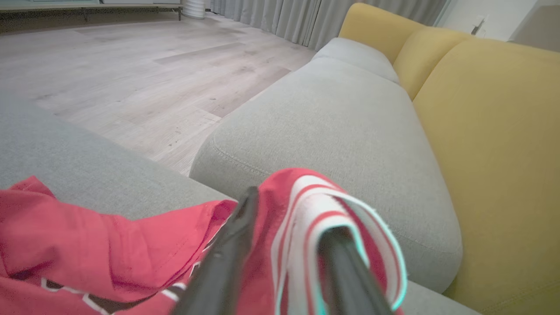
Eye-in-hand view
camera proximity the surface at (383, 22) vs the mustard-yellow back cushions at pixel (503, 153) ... mustard-yellow back cushions at pixel (503, 153)
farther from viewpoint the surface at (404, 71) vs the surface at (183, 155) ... surface at (404, 71)
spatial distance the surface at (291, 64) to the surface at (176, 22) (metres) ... 1.35
